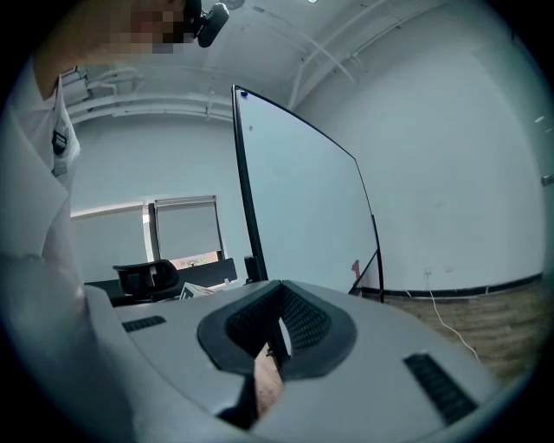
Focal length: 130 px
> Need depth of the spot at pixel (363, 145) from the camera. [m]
That's 1.354 m.
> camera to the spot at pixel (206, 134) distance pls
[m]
1.468 m, roughly.
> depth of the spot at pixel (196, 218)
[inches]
It's about 53.8 in away.
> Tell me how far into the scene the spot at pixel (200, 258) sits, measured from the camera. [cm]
Close to 136.3 cm.
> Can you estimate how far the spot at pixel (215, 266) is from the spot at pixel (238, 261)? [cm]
My estimate is 40.9 cm.
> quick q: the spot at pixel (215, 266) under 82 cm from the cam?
No.
